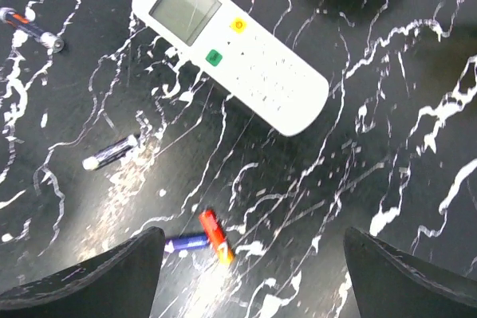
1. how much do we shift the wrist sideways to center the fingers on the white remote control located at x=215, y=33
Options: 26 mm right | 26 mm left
26 mm left
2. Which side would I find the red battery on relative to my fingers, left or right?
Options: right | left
left
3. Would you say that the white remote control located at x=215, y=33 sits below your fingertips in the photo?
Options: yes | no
no
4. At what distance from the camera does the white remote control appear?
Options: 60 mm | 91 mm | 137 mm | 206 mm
206 mm
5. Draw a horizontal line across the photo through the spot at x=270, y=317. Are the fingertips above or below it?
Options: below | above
above
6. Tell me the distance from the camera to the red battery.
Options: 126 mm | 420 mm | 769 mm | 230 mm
230 mm
